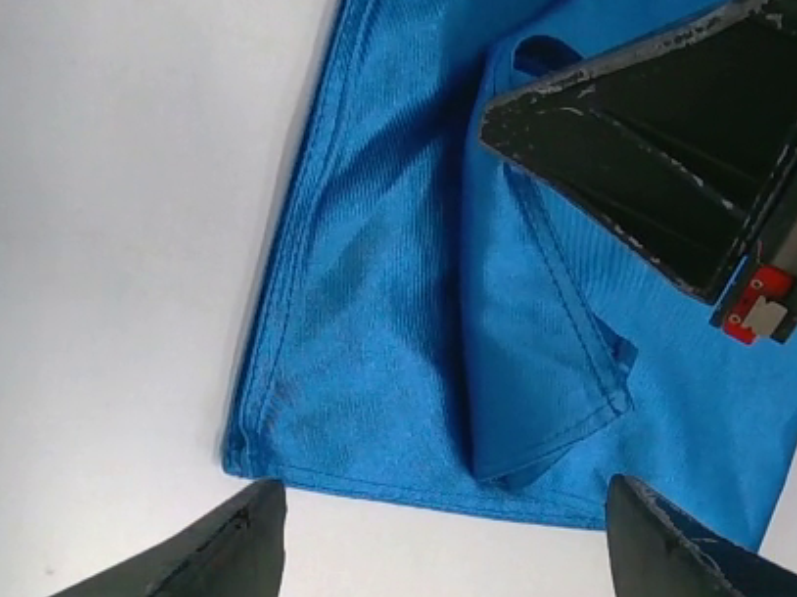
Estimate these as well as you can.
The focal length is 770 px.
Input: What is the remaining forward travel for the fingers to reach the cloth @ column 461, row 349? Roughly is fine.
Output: 9 cm
